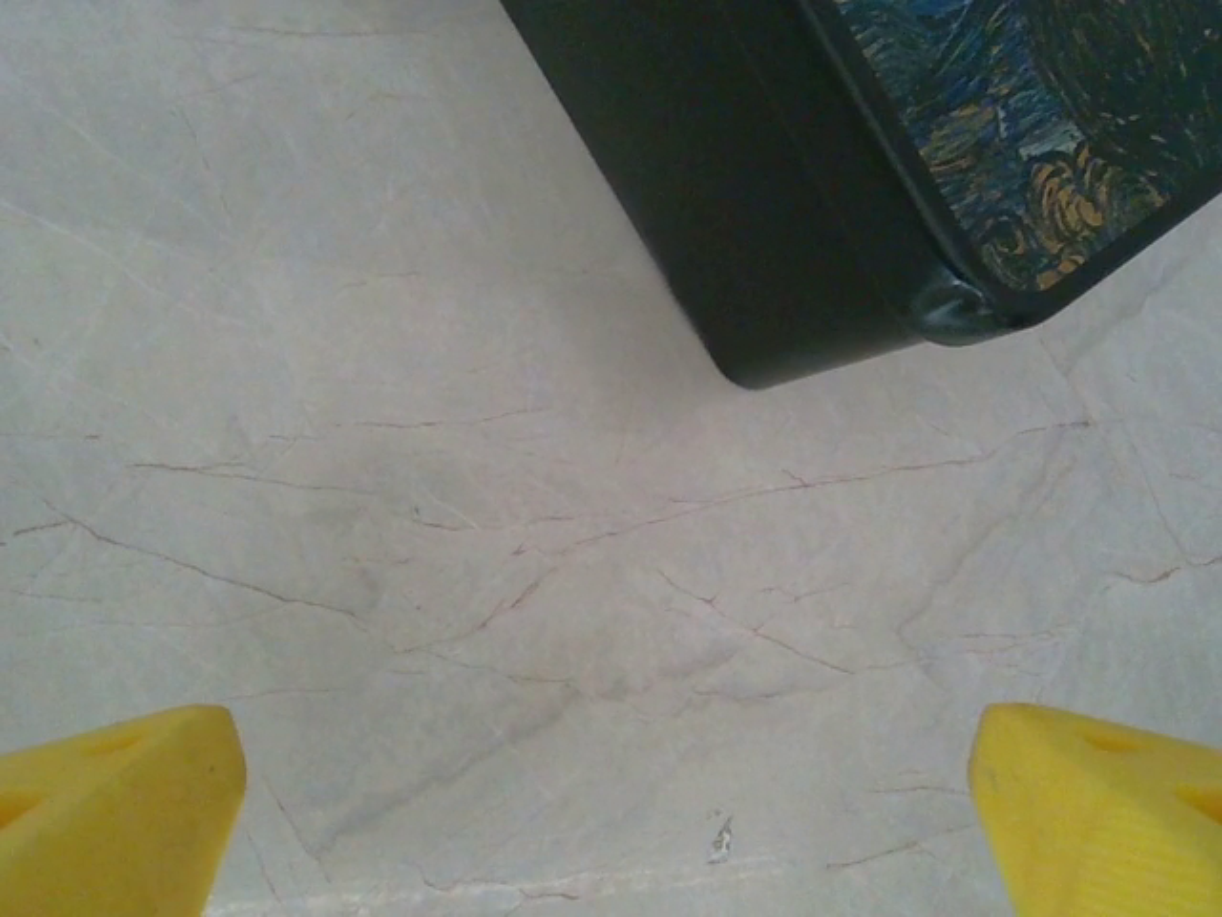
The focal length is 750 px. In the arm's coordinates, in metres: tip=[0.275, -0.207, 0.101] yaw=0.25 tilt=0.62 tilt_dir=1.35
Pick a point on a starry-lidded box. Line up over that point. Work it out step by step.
Starry-lidded box: pixel (764, 172)
Where the gripper would land: (493, 645)
Gap right in the picture ≈ 0.036 m
Gap up in the picture ≈ 0.088 m
Picture right, in the arm's axes = (cos(yaw), sin(yaw)) = (cos(0.25), sin(0.25)) = (0.969, 0.247)
Picture up, in the arm's axes = (-sin(yaw), cos(yaw)) = (-0.247, 0.969)
Move = gap right * picture right + gap up * picture up = 0.036 * (0.969, 0.247) + 0.088 * (-0.247, 0.969) = (0.013, 0.094) m
Target = tip + move = (0.275, -0.207) + (0.013, 0.094) = (0.288, -0.113) m
Length of the move = sqrt(0.013^2 + 0.094^2) = 0.095 m
Lined up before moving (within 0.02 m)? 0.095 >= 0.02, so no
